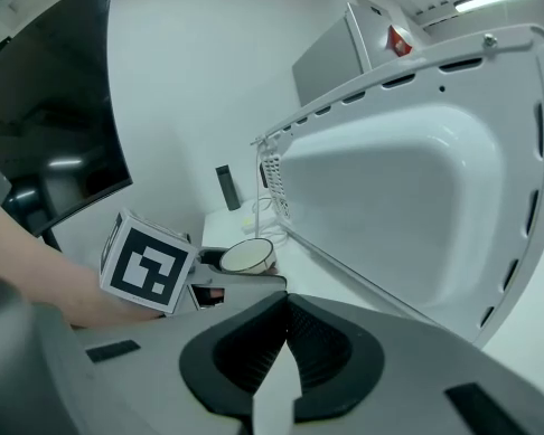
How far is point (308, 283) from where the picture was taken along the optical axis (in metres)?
0.273

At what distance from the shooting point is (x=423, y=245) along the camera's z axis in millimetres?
90

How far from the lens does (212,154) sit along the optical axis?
853mm

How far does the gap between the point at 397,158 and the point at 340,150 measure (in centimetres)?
5.5

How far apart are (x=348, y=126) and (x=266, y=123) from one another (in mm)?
892

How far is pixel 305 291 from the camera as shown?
0.848 feet

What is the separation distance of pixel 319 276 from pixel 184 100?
0.996 m

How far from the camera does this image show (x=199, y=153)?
0.829m

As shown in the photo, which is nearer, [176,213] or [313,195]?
[313,195]

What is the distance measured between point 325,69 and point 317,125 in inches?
29.63

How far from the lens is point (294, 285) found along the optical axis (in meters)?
0.278

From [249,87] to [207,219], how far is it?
2.492 ft

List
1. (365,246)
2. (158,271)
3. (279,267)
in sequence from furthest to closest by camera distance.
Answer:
(279,267) > (365,246) > (158,271)

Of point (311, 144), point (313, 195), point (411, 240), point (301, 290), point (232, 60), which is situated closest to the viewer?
point (411, 240)

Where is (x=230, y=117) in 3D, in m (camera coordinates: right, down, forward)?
(-0.236, -0.536, 0.825)

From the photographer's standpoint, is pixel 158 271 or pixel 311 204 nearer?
pixel 158 271

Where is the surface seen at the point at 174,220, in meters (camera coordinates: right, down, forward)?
(-0.536, 0.021, 0.868)

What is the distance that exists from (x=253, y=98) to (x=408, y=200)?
101.0 cm

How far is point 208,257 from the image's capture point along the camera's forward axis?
23.4 centimetres

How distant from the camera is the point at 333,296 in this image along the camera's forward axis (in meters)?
0.231

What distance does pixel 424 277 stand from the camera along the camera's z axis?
0.098 metres

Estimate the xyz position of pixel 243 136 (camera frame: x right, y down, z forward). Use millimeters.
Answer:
(-164, -445, 878)

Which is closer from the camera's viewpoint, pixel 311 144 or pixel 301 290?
pixel 311 144
